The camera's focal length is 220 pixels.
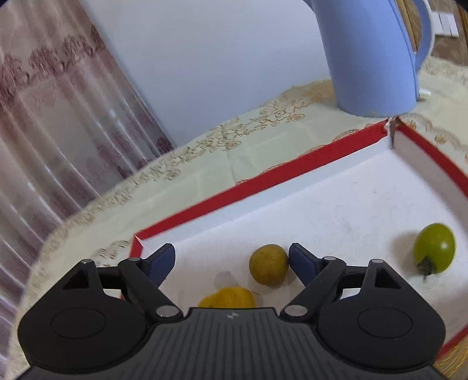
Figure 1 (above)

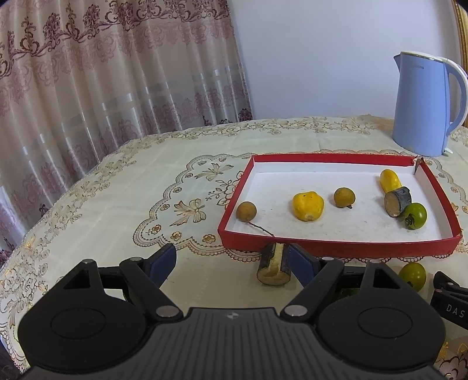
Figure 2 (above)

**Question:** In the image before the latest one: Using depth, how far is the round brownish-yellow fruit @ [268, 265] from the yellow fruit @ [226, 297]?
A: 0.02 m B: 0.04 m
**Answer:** B

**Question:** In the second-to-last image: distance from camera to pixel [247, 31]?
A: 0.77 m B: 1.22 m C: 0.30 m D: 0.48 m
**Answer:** A

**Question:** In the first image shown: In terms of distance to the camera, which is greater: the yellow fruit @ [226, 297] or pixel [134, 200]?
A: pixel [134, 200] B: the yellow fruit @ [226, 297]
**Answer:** A

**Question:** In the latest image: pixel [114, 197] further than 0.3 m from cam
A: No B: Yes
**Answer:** B

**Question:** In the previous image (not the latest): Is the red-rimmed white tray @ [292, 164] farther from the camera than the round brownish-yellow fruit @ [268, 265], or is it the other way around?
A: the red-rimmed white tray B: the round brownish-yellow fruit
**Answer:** A

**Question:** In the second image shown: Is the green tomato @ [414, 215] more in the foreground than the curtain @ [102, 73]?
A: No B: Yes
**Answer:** B

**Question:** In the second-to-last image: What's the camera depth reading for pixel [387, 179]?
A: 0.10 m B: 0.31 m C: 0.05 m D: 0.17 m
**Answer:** D

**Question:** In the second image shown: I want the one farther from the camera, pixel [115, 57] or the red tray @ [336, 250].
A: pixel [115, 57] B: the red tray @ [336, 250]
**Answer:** A

